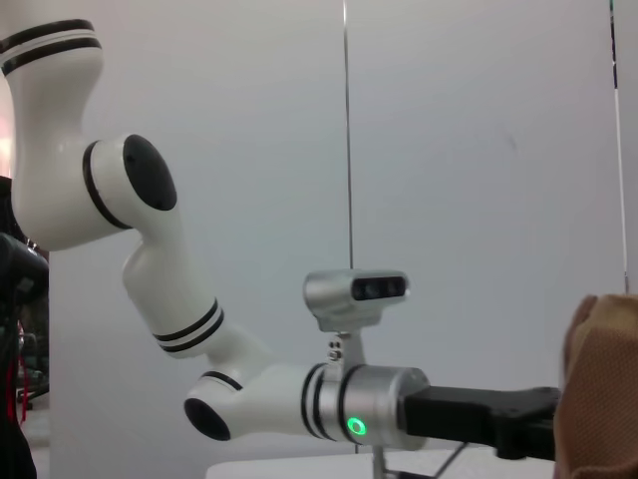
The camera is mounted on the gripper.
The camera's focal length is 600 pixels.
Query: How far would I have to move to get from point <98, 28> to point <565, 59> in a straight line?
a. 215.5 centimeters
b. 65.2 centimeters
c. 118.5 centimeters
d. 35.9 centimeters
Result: b.
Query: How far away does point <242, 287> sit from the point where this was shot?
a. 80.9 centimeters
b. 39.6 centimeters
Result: a.
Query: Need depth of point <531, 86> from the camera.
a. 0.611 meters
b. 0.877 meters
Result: b.
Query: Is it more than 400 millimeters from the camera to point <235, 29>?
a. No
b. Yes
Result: b.
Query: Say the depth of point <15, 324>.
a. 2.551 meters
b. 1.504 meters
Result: b.
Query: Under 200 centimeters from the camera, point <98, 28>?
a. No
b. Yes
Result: b.
